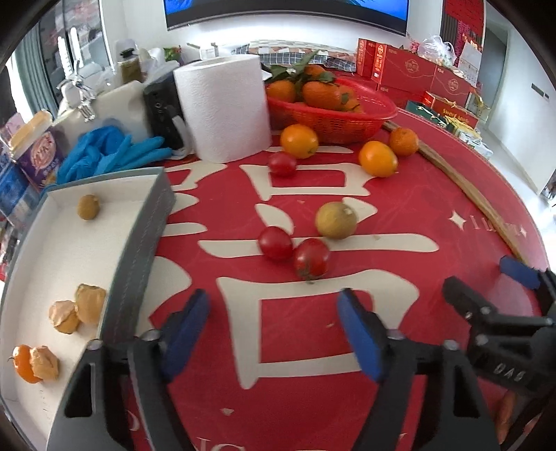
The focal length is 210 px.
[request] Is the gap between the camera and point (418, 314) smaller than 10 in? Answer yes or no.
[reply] Yes
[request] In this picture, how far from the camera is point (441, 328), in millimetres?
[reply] 103 mm
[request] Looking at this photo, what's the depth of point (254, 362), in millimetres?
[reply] 102 mm
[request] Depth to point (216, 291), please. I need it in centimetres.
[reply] 12.6 cm
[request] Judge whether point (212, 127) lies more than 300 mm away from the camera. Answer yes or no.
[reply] No
